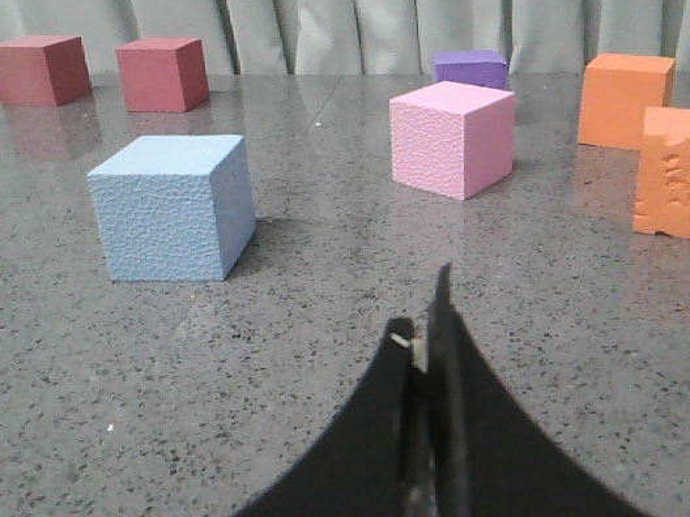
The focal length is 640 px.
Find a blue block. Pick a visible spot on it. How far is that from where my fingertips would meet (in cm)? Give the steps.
Where the fingertips would meet: pixel (430, 364), depth ≈ 11.7 cm
Blue block: pixel (173, 196), depth ≈ 31.4 cm
Ahead = object depth − fingertip depth = 31.4 − 11.7 = 19.7 cm
Right of the fingertips ≈ -12.0 cm
Down from the fingertips ≈ -2.8 cm
Straight-line distance = √(ahead² + right² + down²) = √(19.7² + (-12.0)² + (-2.8)²) = 23.2 cm
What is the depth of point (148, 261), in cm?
32.9
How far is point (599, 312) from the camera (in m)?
0.299
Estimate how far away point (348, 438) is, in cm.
7.6
